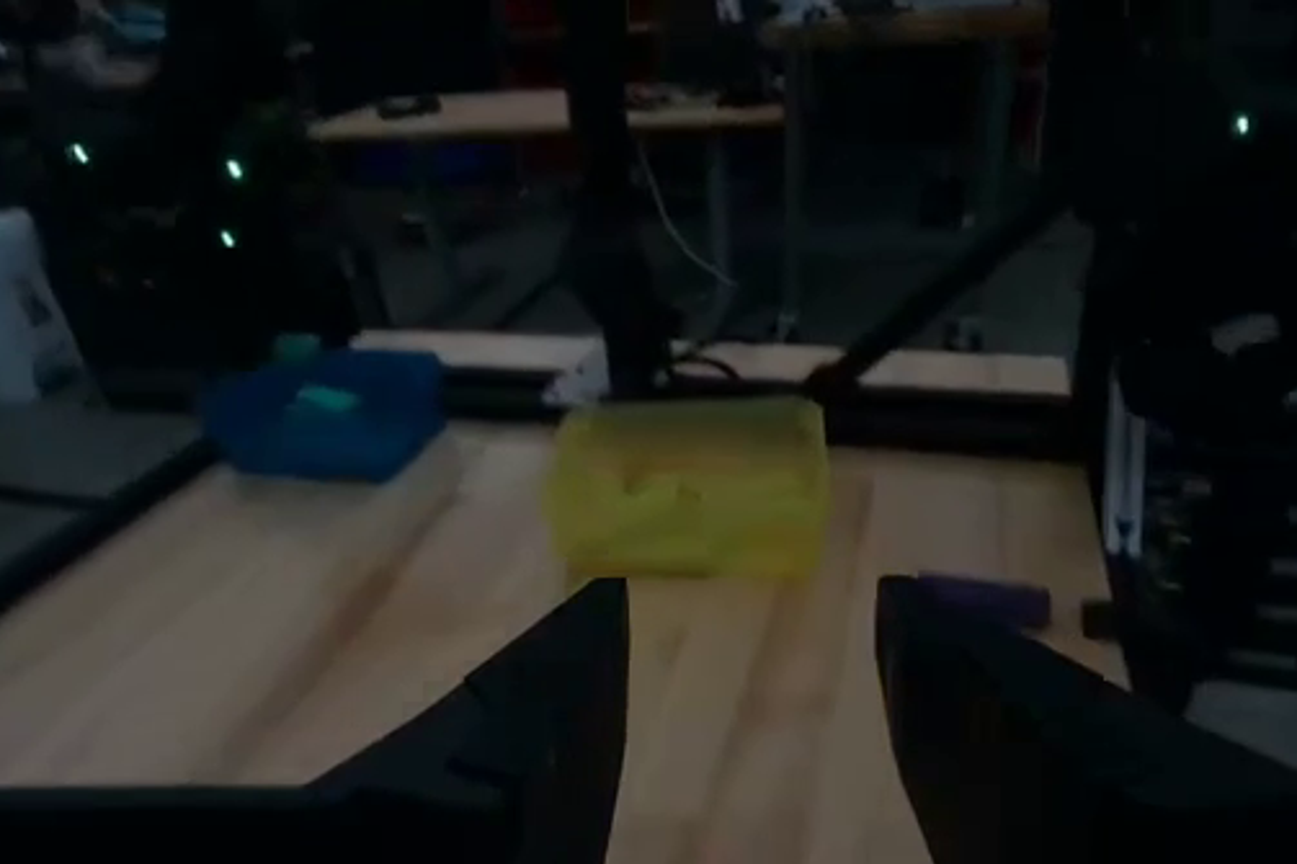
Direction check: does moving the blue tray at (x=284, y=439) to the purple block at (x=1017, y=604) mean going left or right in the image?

Right.

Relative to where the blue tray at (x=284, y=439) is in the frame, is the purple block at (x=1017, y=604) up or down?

Down.

